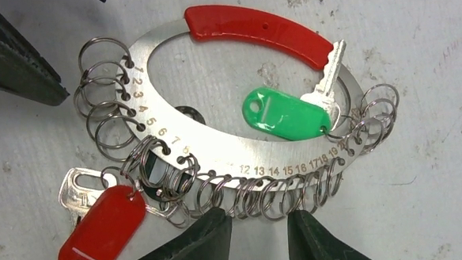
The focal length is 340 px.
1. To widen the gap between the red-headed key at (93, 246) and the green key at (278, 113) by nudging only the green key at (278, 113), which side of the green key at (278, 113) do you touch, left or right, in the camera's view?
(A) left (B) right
(A) left
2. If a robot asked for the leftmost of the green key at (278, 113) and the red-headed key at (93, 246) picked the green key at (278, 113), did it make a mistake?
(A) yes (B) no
(A) yes
